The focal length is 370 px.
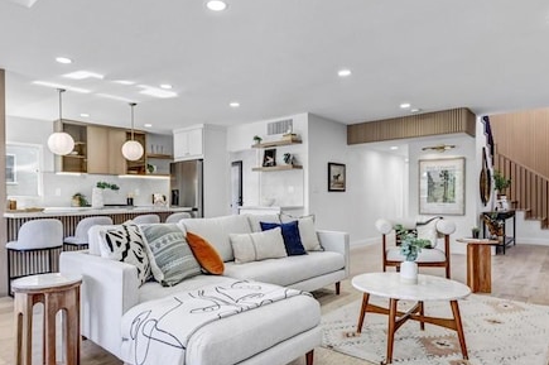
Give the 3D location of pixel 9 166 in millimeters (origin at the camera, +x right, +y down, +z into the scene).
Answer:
(-4745, -284, 6518)

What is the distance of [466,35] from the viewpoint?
3444mm

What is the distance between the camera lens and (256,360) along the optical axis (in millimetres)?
1857

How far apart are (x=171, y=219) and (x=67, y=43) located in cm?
249

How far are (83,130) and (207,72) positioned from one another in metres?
4.11

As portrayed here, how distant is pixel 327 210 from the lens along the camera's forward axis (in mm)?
7141

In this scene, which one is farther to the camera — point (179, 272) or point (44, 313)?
point (179, 272)

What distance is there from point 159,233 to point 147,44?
1.87 metres

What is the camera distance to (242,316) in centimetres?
192

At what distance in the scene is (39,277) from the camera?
229 cm

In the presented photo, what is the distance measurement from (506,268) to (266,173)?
4335 mm

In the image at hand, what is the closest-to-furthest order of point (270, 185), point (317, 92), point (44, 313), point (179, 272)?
point (44, 313)
point (179, 272)
point (317, 92)
point (270, 185)

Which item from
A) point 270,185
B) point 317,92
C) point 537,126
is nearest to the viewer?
point 317,92

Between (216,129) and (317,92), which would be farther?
(216,129)

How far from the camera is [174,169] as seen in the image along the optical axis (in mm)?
8118

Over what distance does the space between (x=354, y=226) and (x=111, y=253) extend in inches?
243

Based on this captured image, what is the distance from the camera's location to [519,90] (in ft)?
17.2

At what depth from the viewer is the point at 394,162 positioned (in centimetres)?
987

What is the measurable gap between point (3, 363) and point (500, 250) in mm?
7826

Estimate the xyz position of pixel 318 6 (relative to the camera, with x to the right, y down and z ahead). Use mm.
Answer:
(327, -1314, 2886)

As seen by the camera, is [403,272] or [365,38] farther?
[365,38]

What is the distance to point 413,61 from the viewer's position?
4079 millimetres

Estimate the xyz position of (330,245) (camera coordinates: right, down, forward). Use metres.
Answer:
(0.63, 0.73, 4.28)
